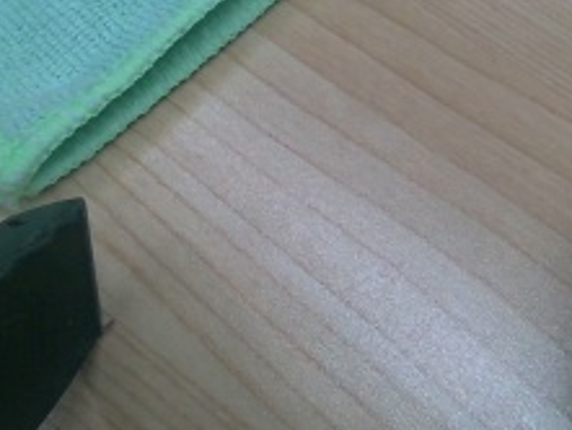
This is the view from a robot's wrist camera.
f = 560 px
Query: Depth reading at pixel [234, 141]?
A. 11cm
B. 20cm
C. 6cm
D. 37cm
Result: A. 11cm
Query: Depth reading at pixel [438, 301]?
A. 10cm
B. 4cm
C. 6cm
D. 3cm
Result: A. 10cm
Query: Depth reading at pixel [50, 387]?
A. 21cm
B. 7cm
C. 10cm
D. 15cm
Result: B. 7cm
